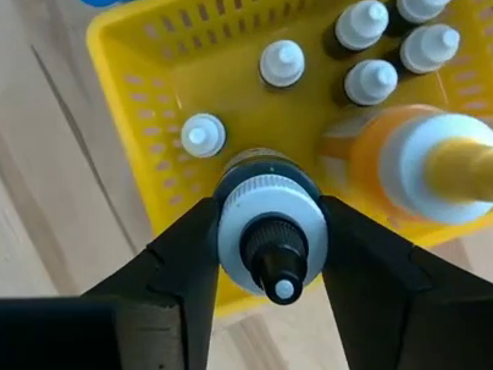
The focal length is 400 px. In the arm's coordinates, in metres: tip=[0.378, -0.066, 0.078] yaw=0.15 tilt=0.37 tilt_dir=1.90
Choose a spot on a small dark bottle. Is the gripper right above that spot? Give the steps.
Small dark bottle: pixel (270, 232)
Going straight down, the gripper lands at: (276, 218)
Offset right in the image ≈ -0.002 m
Offset up in the image ≈ 0.000 m
Image right, in the arm's axes = (cos(yaw), sin(yaw)) = (cos(0.15), sin(0.15)) = (0.989, 0.149)
Image up, in the arm's axes = (-sin(yaw), cos(yaw)) = (-0.149, 0.989)
Move = offset right × image right + offset up × image up = -0.002 × (0.989, 0.149) + 0.000 × (-0.149, 0.989) = (-0.002, 0.000) m
New position = tip + move = (0.378, -0.066) + (-0.002, 0.000) = (0.376, -0.066) m
Distance to move = √((-0.002)² + 0.000²) = 0.002 m
Lined up (within 0.02 m)? 0.002 < 0.02, so yes
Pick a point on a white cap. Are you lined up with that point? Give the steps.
White cap: pixel (231, 224)
Going straight down, the gripper lands at: (276, 218)
Offset right in the image ≈ -0.011 m
Offset up in the image ≈ 0.002 m
Image right, in the arm's axes = (cos(yaw), sin(yaw)) = (cos(0.15), sin(0.15)) = (0.989, 0.149)
Image up, in the arm's axes = (-sin(yaw), cos(yaw)) = (-0.149, 0.989)
Move = offset right × image right + offset up × image up = -0.011 × (0.989, 0.149) + 0.002 × (-0.149, 0.989) = (-0.011, 0.000) m
New position = tip + move = (0.378, -0.066) + (-0.011, 0.000) = (0.367, -0.066) m
Distance to move = √((-0.011)² + 0.000²) = 0.011 m
Lined up (within 0.02 m)? 0.011 < 0.02, so yes
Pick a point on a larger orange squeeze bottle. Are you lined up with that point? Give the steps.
Larger orange squeeze bottle: pixel (436, 165)
Going straight down, the gripper lands at: (276, 218)
Offset right in the image ≈ 0.037 m
Offset up in the image ≈ 0.015 m
Image right, in the arm's axes = (cos(yaw), sin(yaw)) = (cos(0.15), sin(0.15)) = (0.989, 0.149)
Image up, in the arm's axes = (-sin(yaw), cos(yaw)) = (-0.149, 0.989)
Move = offset right × image right + offset up × image up = 0.037 × (0.989, 0.149) + 0.015 × (-0.149, 0.989) = (0.034, 0.020) m
New position = tip + move = (0.378, -0.066) + (0.034, 0.020) = (0.412, -0.046) m
Distance to move = √(0.034² + 0.020²) = 0.039 m
Lined up (within 0.02 m)? 0.039 ≥ 0.02, so no
